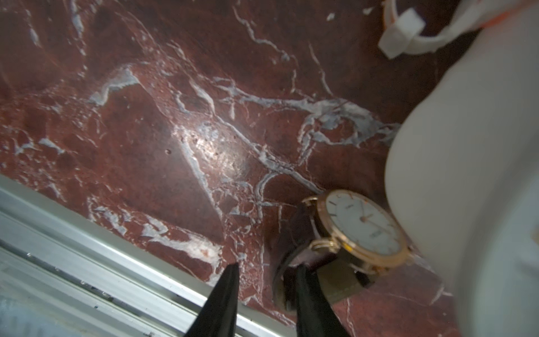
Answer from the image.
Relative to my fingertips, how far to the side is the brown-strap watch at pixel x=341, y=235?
right 3.0cm

